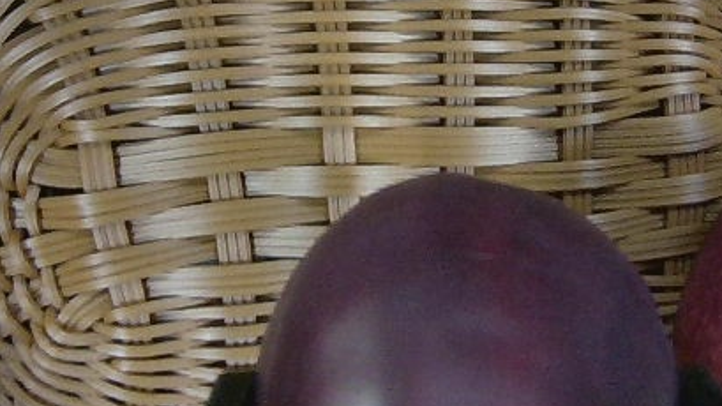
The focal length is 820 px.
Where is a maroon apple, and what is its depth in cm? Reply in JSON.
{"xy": [470, 366], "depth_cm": 11.9}
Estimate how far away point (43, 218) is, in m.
0.215
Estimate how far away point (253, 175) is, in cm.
22.2
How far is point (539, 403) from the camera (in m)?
0.117
